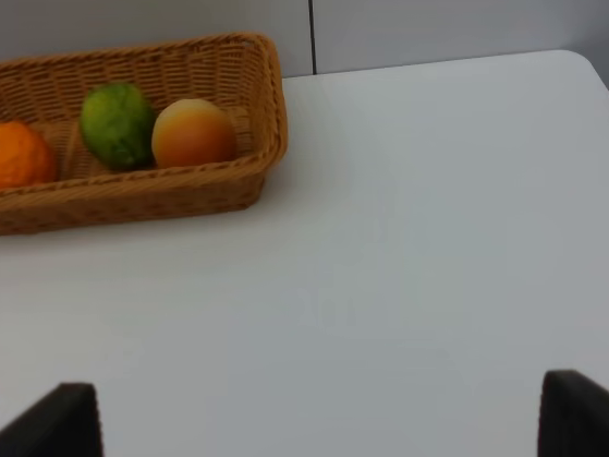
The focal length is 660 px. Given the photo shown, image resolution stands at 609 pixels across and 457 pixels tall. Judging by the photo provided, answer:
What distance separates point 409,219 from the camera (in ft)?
1.754

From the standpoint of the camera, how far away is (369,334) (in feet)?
1.501

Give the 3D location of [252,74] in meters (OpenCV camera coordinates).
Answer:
(-0.050, -0.146, 0.634)

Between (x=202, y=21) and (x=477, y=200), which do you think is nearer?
(x=477, y=200)

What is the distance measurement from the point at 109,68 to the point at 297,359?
0.355 metres

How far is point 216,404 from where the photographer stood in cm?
42.6

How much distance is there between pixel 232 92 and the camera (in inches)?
25.80

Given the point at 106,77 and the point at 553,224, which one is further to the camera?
the point at 106,77

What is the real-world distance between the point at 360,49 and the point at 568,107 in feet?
0.680

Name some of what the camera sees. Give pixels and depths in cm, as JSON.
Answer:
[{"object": "tan basket", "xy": [113, 201], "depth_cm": 51.5}]

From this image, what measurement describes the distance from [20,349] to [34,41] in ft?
1.084

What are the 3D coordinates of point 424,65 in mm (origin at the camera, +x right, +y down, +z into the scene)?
(124, -168, 693)

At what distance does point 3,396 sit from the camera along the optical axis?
0.439m

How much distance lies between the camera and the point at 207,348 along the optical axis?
0.457 metres

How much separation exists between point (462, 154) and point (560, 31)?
0.197m

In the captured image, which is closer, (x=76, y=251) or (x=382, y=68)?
(x=76, y=251)

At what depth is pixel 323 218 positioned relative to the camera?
0.541 meters

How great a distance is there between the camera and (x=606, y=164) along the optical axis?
0.568m
